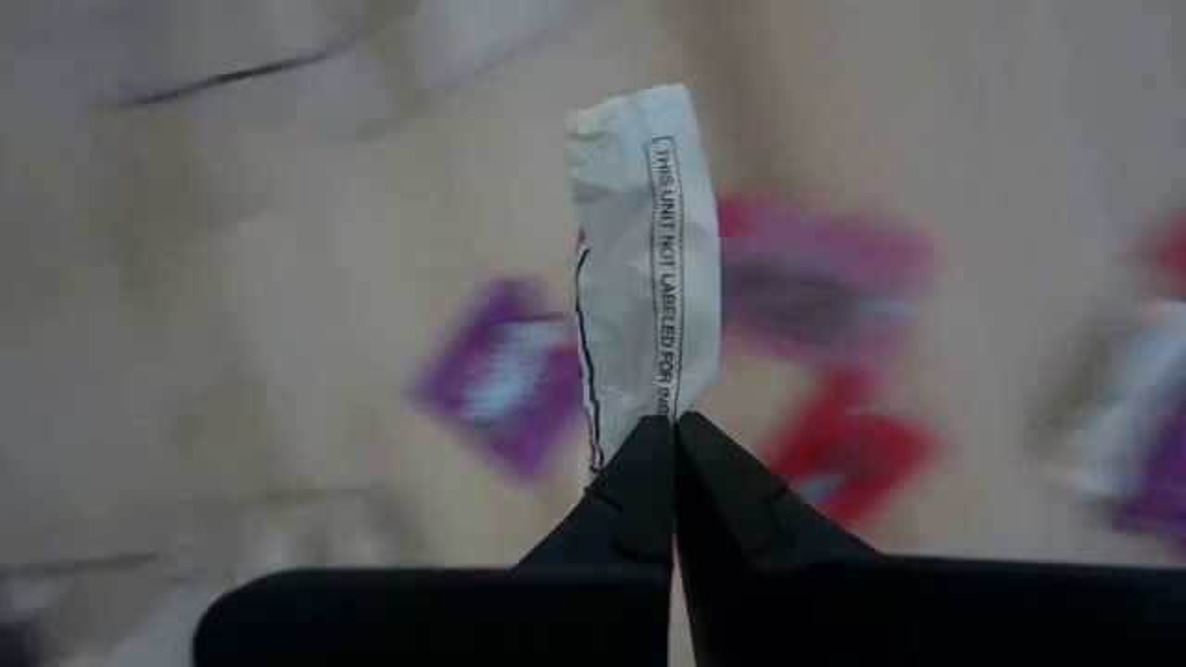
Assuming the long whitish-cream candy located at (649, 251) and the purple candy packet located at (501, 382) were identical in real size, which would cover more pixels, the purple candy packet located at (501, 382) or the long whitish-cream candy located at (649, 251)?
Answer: the long whitish-cream candy
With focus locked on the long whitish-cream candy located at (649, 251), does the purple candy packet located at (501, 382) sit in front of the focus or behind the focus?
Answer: behind the focus
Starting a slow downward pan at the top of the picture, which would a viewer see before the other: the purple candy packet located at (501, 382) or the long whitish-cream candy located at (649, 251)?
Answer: the long whitish-cream candy
